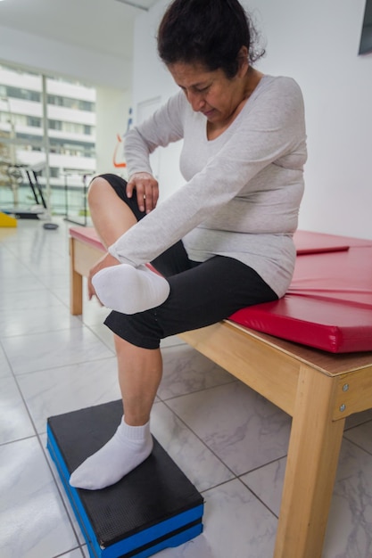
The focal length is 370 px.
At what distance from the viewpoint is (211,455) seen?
1057 mm

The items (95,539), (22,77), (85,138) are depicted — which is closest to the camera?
(95,539)

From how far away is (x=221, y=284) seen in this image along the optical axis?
80 centimetres

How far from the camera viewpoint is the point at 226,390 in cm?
140

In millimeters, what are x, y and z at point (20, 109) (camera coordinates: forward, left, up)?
(6422, 2829, 2913)

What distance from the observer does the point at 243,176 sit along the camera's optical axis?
2.44 ft

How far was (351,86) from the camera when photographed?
240 centimetres

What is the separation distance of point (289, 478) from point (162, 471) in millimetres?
346

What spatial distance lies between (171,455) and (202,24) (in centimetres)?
104

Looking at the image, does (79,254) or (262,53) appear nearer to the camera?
(262,53)

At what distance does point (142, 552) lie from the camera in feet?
2.45

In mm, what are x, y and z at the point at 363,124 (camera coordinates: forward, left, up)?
(2332, -1105, 963)

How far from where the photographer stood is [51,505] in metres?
0.86

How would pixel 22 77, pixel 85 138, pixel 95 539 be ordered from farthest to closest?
pixel 85 138 > pixel 22 77 > pixel 95 539

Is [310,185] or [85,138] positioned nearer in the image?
[310,185]

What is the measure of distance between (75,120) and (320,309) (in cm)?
750

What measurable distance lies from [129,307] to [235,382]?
0.93 meters

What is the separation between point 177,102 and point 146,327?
753mm

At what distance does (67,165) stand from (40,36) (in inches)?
81.6

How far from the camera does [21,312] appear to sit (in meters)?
2.05

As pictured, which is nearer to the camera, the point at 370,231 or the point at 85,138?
the point at 370,231

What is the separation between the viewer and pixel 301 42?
8.87ft

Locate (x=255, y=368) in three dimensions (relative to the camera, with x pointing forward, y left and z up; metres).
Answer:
(0.79, -0.15, -0.19)
